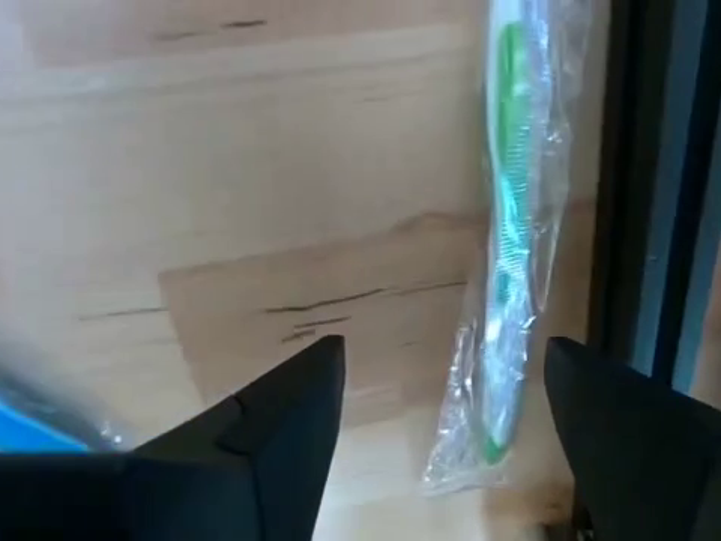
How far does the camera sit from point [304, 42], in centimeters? 9.7 centimetres
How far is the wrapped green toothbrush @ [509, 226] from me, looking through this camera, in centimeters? 11.5 centimetres
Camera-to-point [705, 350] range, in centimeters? 14.0 centimetres
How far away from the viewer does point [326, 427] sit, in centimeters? 9.0 centimetres
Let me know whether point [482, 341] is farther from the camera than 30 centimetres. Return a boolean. false
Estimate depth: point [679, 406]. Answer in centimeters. 6.8 centimetres
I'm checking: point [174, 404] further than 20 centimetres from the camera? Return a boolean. false
